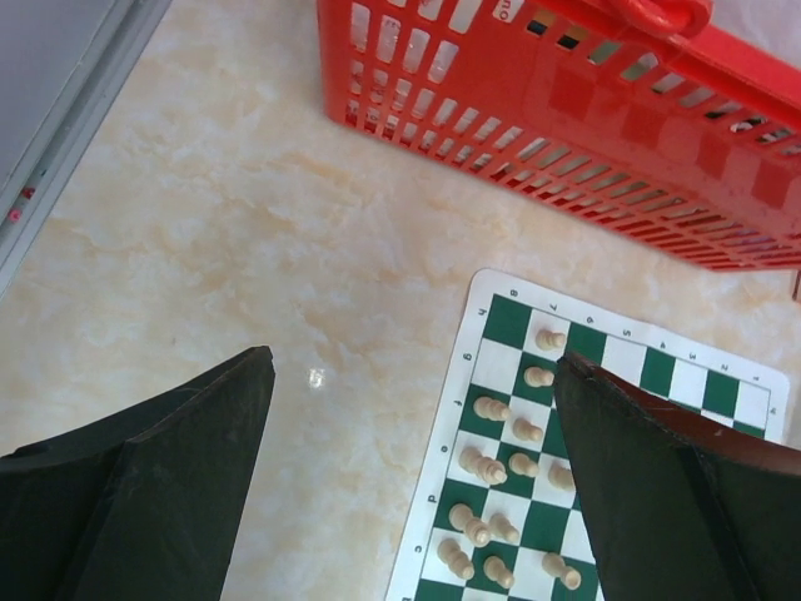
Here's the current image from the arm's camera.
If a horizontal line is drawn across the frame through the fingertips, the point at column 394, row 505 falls below it.
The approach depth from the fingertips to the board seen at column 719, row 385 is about 14.8 centimetres.
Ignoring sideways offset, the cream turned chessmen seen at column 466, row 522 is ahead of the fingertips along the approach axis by 2.4 centimetres.
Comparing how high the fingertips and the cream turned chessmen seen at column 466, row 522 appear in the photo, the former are higher.
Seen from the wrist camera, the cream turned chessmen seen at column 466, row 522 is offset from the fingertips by 4.2 centimetres to the right.
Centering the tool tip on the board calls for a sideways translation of 28.3 centimetres to the right.
